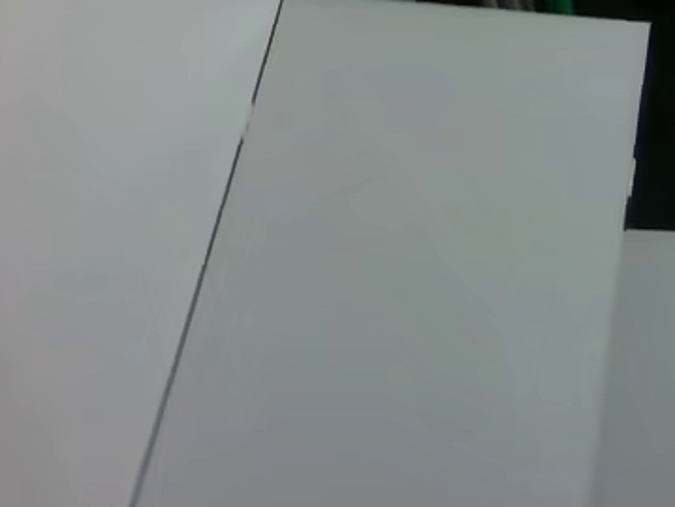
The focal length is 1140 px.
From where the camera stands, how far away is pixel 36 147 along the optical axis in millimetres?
797

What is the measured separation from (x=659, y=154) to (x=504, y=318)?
2.465 meters

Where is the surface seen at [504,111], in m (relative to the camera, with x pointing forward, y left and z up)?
(1.043, -0.153, 0.130)

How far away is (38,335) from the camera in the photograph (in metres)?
0.809

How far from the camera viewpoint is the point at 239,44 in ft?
3.494

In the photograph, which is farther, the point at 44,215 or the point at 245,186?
the point at 245,186

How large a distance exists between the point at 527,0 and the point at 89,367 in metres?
1.802

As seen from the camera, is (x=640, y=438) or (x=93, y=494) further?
(x=640, y=438)

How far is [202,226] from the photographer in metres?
1.016

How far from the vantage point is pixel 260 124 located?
107.6cm

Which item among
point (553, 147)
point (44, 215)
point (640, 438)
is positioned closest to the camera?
point (44, 215)

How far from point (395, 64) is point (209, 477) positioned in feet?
1.376

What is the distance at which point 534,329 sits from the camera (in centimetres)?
95.5

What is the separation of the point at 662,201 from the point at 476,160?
244.5 centimetres

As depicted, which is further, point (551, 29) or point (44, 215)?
point (551, 29)

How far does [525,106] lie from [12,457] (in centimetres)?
54.1

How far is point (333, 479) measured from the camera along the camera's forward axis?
3.059 feet

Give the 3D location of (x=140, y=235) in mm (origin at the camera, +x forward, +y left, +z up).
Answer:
(920, 157, 14)

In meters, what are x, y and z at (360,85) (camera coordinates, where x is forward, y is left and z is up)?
(1.077, -0.021, 0.159)

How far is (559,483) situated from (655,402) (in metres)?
0.497

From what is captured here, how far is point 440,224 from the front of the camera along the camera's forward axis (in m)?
1.007

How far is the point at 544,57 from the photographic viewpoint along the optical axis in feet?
3.475

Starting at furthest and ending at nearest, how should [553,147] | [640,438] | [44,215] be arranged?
[640,438] → [553,147] → [44,215]
